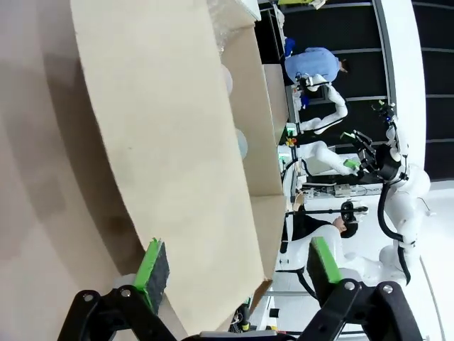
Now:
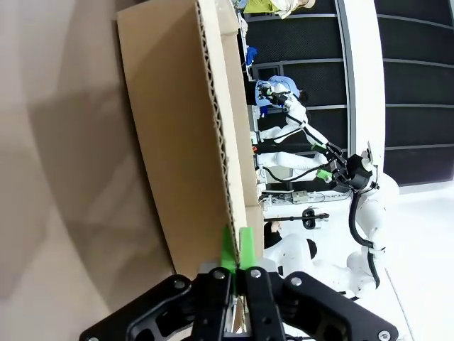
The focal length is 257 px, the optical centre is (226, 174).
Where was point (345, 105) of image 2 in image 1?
[385, 96]
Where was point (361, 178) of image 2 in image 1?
[390, 169]
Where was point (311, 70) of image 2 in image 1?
[350, 61]
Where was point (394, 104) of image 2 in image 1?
[434, 95]
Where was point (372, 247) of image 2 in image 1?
[401, 241]
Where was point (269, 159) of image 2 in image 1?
[307, 151]
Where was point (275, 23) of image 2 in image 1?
[311, 14]
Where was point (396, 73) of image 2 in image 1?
[434, 63]
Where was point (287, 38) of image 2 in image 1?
[324, 28]
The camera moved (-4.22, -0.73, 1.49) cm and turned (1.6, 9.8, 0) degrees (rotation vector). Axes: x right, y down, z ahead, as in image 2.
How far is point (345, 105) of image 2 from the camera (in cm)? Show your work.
In image 1: (385, 96)
Lens distortion: too large to triangulate
Depth ≈ 434.1 cm
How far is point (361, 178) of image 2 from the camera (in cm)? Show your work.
In image 1: (390, 169)
Lens distortion: too large to triangulate
Depth ≈ 64.4 cm
